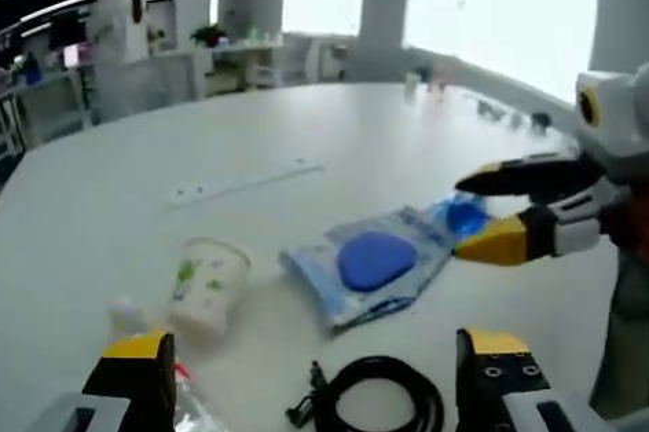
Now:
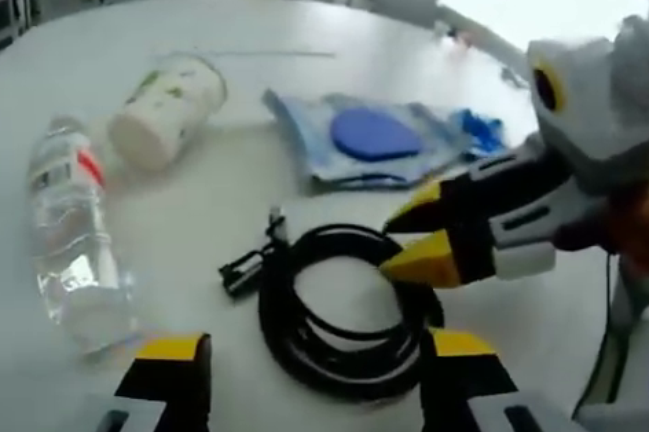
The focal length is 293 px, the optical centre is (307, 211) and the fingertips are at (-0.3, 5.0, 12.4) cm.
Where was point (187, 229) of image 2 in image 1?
[253, 386]
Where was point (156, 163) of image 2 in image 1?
[215, 342]
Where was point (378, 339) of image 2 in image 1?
[399, 431]
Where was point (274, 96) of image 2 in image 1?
[287, 256]
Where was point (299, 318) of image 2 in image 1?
out of view
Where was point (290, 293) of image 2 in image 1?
[336, 417]
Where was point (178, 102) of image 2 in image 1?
[219, 294]
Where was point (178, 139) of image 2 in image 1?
[225, 319]
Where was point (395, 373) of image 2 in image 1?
out of view
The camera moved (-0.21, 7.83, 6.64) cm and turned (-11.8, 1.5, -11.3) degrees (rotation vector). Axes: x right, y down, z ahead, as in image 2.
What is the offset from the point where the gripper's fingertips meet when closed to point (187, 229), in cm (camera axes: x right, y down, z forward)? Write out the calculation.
In image 1: (253, 386)
Lens distortion: too large to triangulate
Depth ≈ 17.4 cm
Right of the camera ≈ -7.6 cm
Down from the camera ≈ 1.1 cm
From the fingertips = (right, down, depth) − fingertips = (-7.6, 1.1, 17.4) − (-0.3, 5.0, 12.4) = (-7.3, -3.9, 5.0) cm
Between the fingers? no
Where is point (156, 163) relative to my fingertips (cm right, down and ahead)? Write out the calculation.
In image 1: (215, 342)
Lens distortion: too large to triangulate
Depth ≈ 18.2 cm
Right of the camera ≈ -10.5 cm
Down from the camera ≈ -3.4 cm
From the fingertips = (right, down, depth) − fingertips = (-10.5, -3.4, 18.2) − (-0.3, 5.0, 12.4) = (-10.2, -8.4, 5.8) cm
Between the fingers? no
